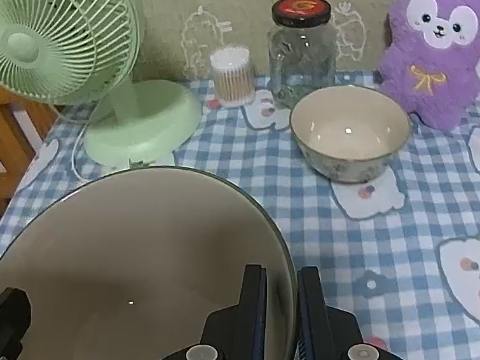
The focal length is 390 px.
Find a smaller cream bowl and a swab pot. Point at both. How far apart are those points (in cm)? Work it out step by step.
Smaller cream bowl: at (350, 131), depth ≈ 44.5 cm
Swab pot: at (231, 74), depth ≈ 49.3 cm
Difference across the image ≈ 16.5 cm
Depth difference = 49.3 - 44.5 = 4.8 cm
Distance = √(difference across the image² + depth difference²) = √(16.5² + 4.8²) = 17.2 cm
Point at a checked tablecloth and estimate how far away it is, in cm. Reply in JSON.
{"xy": [440, 200], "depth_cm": 40.9}
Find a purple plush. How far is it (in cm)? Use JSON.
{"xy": [435, 48], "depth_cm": 42.6}
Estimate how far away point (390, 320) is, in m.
0.32
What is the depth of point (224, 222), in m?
0.14
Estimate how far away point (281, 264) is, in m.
0.12
